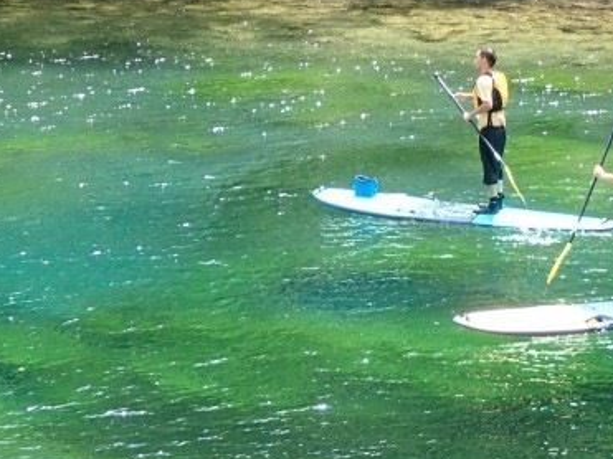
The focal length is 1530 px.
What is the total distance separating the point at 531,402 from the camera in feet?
37.8

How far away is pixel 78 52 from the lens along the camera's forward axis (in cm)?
2414

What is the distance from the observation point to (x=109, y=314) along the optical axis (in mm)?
13425

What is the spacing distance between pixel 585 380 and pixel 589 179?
567 cm

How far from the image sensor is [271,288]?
14042 mm

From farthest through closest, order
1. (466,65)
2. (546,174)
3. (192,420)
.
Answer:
(466,65) > (546,174) > (192,420)

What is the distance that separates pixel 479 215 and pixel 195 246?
9.58 feet

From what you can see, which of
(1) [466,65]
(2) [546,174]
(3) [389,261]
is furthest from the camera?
(1) [466,65]

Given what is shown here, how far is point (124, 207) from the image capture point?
1645 cm

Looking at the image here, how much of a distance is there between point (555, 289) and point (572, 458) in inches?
133

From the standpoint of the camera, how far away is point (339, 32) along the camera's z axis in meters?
25.5

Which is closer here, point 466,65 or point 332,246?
point 332,246

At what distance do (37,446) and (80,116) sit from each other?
32.7ft

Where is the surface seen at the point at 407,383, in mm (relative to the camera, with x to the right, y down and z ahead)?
(780, 1197, 11887)

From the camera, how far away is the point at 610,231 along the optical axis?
15.4 metres

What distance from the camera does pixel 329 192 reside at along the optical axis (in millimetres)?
16632

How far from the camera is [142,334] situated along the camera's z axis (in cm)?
1297

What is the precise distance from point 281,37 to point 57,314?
12.5 meters

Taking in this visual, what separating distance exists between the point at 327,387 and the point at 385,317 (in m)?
1.56

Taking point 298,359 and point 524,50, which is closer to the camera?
point 298,359

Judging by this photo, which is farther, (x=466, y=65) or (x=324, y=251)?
(x=466, y=65)

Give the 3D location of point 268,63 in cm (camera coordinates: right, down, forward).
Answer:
(-58, -252, 2330)

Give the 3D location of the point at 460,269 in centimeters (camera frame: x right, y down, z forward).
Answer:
(144, 38, 1444)
